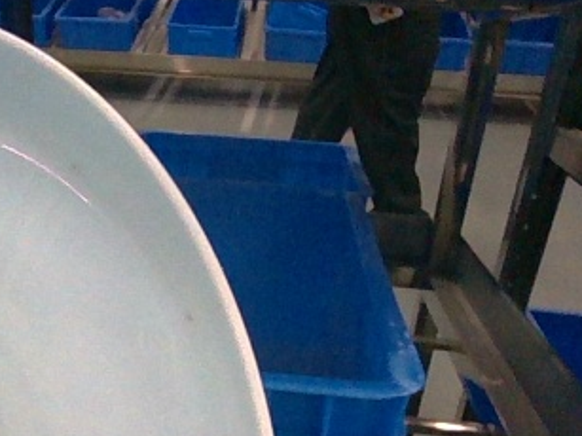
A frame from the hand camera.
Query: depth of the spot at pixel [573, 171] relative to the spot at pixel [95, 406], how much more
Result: 882 millimeters
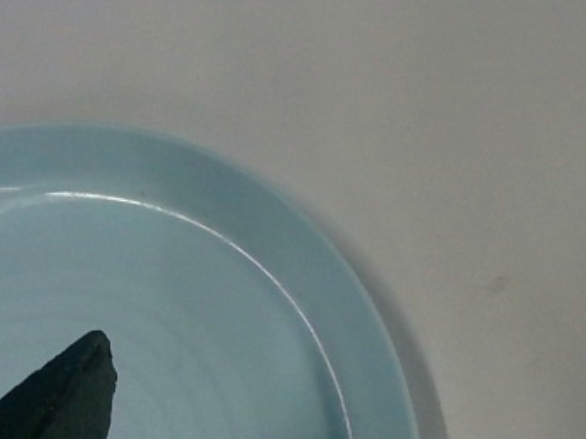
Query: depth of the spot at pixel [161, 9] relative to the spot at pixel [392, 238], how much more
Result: 41 millimeters
